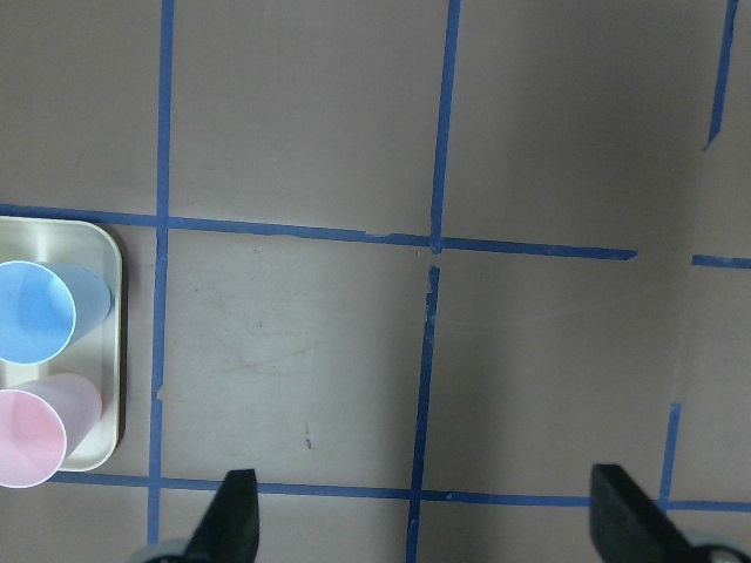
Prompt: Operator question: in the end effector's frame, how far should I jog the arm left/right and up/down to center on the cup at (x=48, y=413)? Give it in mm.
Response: Left 274 mm and down 75 mm

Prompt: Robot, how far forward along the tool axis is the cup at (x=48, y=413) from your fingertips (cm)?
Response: 25.8 cm

